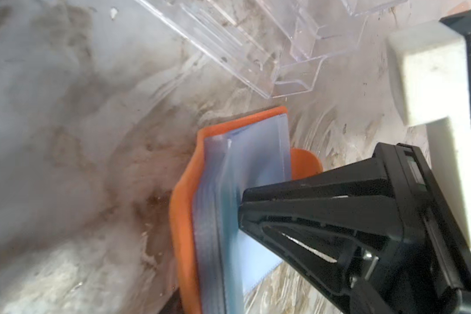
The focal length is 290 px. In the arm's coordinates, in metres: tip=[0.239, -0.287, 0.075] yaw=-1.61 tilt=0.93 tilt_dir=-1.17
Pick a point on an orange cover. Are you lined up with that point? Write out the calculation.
Orange cover: pixel (181, 235)
Going straight down, the gripper lands at: (157, 240)
Error right in the image: about -0.018 m (measured in the arm's xy plane; from this camera angle, the point appears right of the landing spot)
Error up in the image: about 0.021 m
Image right, in the arm's axes = (cos(yaw), sin(yaw)) = (cos(-1.61), sin(-1.61)) = (-0.039, -0.999)
Image up, in the arm's axes = (-sin(yaw), cos(yaw)) = (0.999, -0.039)
Move = error right * image right + error up * image up = -0.018 * (-0.039, -0.999) + 0.021 * (0.999, -0.039) = (0.022, 0.017) m
New position = tip + move = (0.239, -0.287) + (0.022, 0.017) = (0.261, -0.270) m
Distance to move = sqrt(0.022^2 + 0.017^2) = 0.028 m
Lined up (within 0.02 m)? 0.028 >= 0.02, so no
